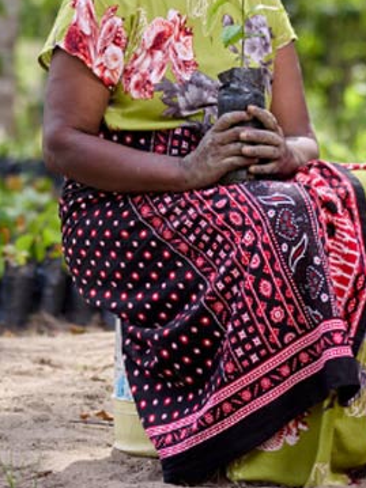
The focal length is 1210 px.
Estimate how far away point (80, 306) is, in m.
4.55
